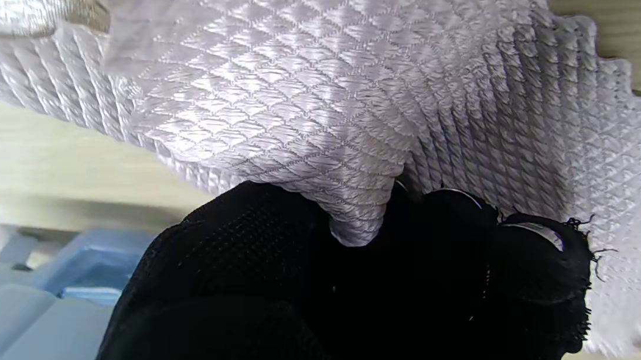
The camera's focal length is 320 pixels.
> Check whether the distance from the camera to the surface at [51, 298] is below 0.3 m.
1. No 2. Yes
2.
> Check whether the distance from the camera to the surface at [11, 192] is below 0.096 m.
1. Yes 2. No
2.
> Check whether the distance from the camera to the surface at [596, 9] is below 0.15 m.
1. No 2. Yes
2.
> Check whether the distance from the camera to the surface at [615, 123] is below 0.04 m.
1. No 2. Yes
1.
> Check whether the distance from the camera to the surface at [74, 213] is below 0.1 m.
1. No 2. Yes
1.
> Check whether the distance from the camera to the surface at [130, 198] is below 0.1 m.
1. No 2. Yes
1.
